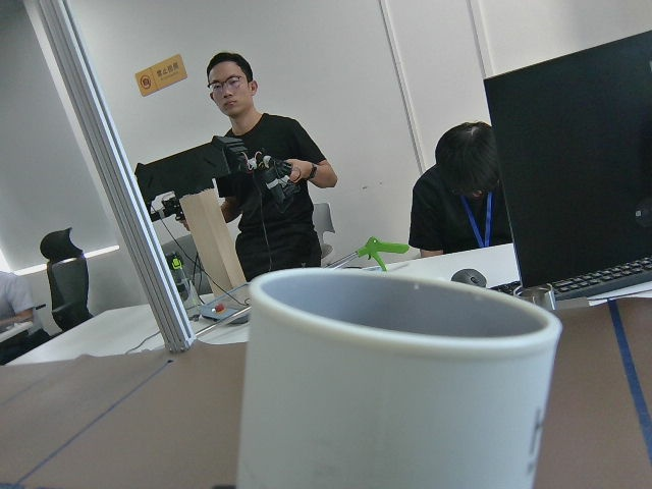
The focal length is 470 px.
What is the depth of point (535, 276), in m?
0.709
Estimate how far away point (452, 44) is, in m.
2.406
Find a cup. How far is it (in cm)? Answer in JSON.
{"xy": [388, 381], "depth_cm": 10.3}
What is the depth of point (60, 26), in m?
0.837
